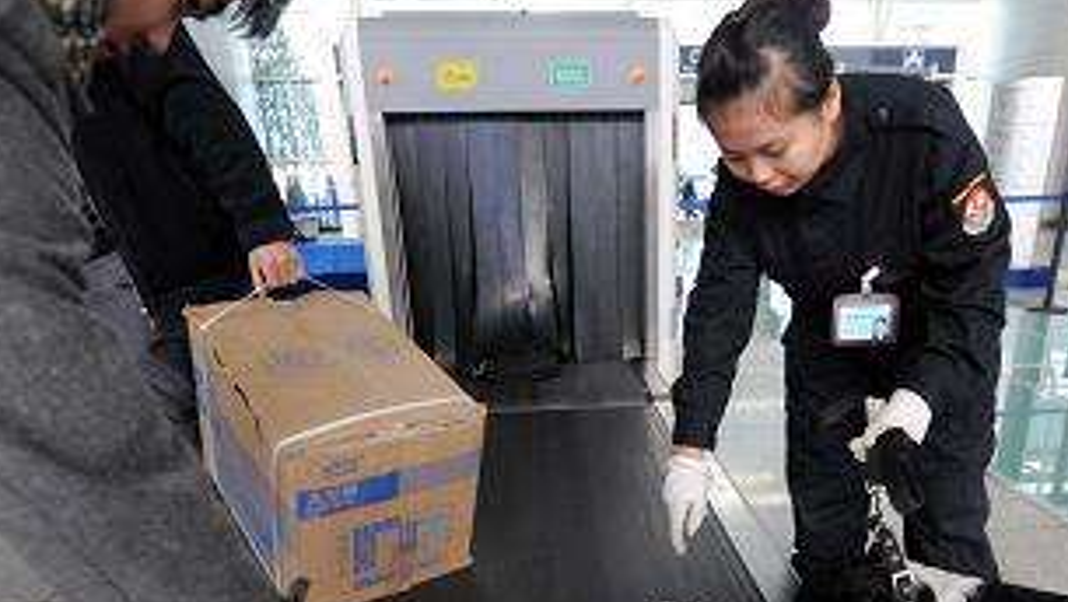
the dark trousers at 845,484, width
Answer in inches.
18.6
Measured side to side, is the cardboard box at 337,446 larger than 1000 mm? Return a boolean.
false
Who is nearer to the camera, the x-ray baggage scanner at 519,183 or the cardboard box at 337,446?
cardboard box
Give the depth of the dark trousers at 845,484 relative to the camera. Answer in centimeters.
188.1
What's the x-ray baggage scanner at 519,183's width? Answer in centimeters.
105.6
